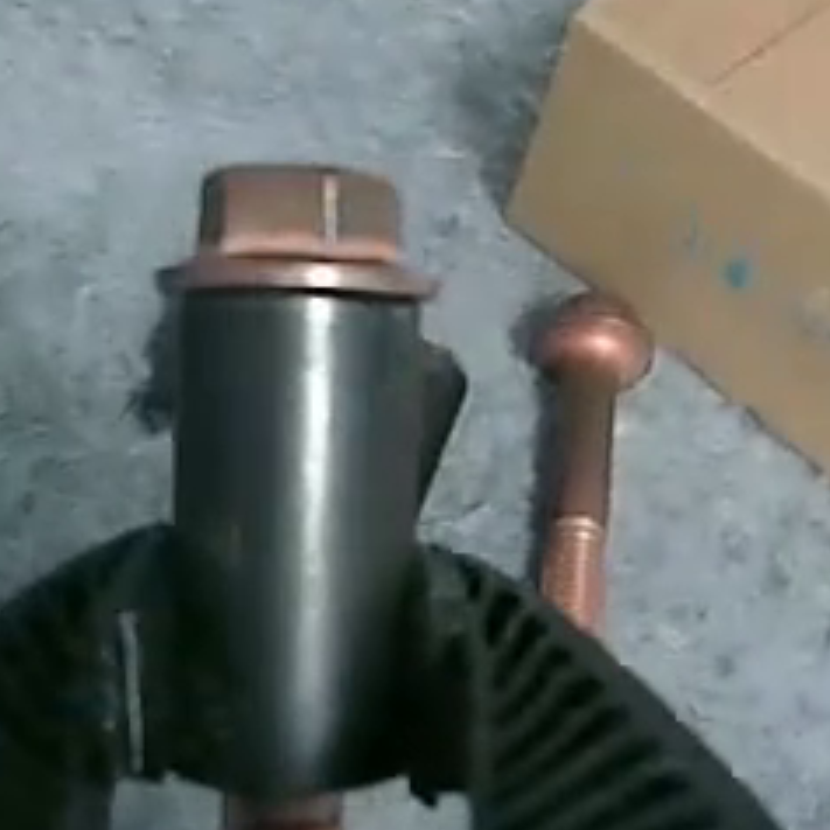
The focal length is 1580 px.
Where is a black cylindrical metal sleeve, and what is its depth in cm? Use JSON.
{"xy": [295, 379], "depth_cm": 11.3}
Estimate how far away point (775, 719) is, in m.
0.242
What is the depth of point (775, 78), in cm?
36.1
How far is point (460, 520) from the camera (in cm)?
25.7
